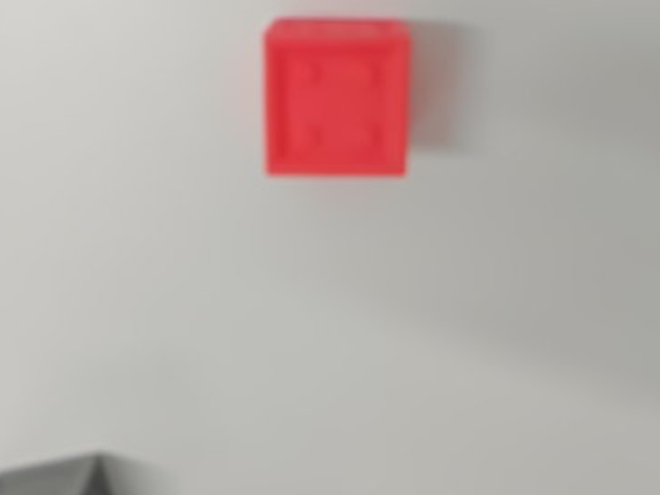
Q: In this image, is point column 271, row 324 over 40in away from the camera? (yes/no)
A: no
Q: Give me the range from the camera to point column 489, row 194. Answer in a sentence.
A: The distance from the camera to point column 489, row 194 is 15.9in.
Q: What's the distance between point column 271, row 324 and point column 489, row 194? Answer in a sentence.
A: In the real scene, point column 271, row 324 and point column 489, row 194 are separated by 4.5in, point to point.
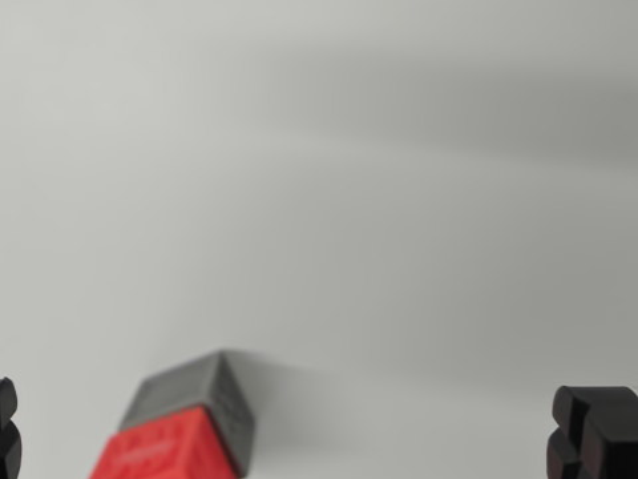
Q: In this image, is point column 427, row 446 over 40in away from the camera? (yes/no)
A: no
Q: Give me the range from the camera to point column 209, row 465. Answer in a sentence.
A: The distance from the camera to point column 209, row 465 is 13.2in.
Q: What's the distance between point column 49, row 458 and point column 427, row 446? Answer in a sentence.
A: In the real scene, point column 49, row 458 and point column 427, row 446 are separated by 9.3in, point to point.
